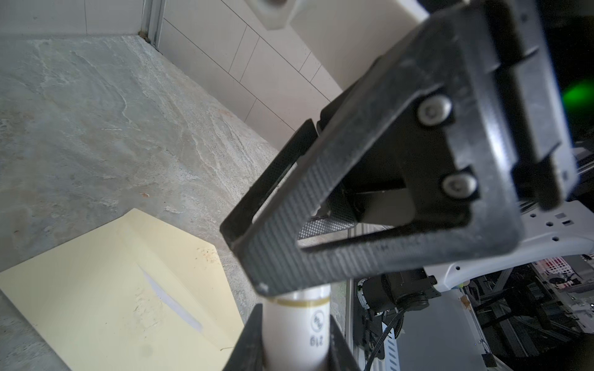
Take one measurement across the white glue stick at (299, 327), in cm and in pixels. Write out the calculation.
Physical size ≈ 2.3 cm
Endpoints: (262, 327), (329, 327)
Apparent size = 329 - 262 = 67 px
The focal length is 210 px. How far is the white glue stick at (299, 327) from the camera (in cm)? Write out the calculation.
Depth = focal length * physical size / apparent size = 210 * 2.3 / 67 = 7.2 cm
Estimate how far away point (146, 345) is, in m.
0.222
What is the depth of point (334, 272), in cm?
6.0
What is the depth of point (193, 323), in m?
0.257
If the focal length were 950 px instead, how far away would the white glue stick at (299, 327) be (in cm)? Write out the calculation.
Depth = focal length * physical size / apparent size = 950 * 2.3 / 67 = 32.6 cm
